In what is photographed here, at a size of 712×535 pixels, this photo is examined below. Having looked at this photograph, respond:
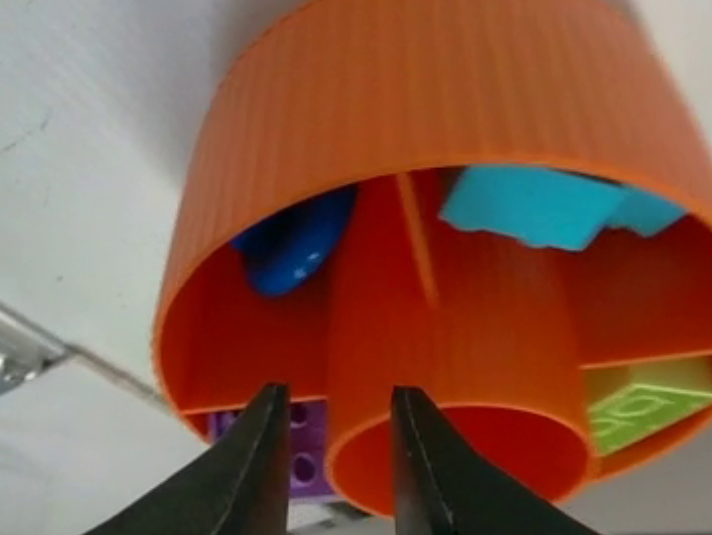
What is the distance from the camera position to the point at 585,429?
0.564ft

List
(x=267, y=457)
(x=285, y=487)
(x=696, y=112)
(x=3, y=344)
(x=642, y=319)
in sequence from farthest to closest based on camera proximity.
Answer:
(x=3, y=344) > (x=696, y=112) > (x=642, y=319) > (x=285, y=487) > (x=267, y=457)

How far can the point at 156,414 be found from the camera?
384mm

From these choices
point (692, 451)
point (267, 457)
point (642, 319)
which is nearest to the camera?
point (267, 457)

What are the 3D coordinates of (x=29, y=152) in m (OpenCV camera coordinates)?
(-0.109, -0.038, 0.264)

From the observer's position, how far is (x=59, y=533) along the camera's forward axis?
1.624ft

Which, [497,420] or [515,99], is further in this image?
[497,420]

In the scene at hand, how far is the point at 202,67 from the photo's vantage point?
0.238 metres

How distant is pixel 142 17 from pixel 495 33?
109 mm

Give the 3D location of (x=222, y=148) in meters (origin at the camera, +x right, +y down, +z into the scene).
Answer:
(-0.030, -0.027, 0.182)

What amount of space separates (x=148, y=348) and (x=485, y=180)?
23.5 centimetres

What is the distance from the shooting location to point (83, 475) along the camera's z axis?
0.434 m

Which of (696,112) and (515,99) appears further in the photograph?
(696,112)

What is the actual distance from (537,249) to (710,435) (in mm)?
225

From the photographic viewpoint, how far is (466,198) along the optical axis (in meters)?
0.157

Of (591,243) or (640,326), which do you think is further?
(591,243)

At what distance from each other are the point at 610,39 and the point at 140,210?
0.173 metres

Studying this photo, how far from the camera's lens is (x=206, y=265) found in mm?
227

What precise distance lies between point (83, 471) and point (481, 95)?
1.168 ft

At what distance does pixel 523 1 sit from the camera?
0.178 metres

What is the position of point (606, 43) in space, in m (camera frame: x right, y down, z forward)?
(0.056, -0.050, 0.178)

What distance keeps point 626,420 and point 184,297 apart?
12.5cm

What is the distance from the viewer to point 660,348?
7.51 inches
